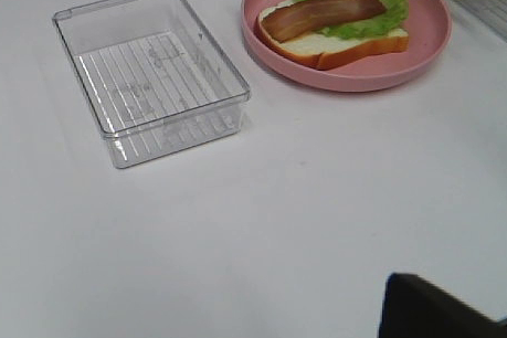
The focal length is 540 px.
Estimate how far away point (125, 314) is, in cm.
38.7
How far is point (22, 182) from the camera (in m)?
0.470
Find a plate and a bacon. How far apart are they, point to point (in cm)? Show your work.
Plate: at (428, 24), depth ≈ 56.9 cm
Bacon: at (307, 16), depth ≈ 55.5 cm
Difference in the image plane ≈ 12.7 cm
Depth difference = 56.9 - 55.5 = 1.4 cm
Total distance = √(difference in the image plane² + depth difference²) = √(12.7² + 1.4²) = 12.8 cm
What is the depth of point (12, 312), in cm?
39.2
